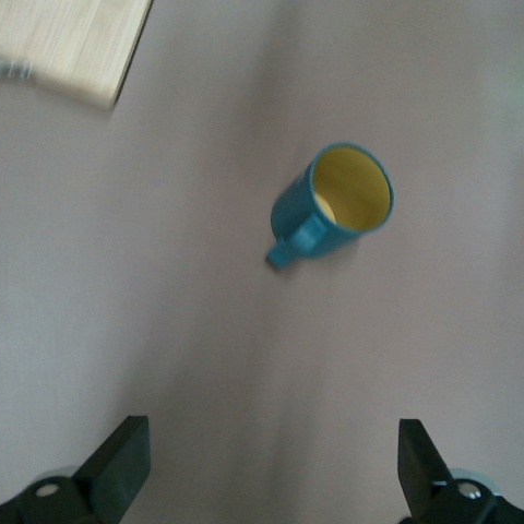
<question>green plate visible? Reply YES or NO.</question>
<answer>NO</answer>
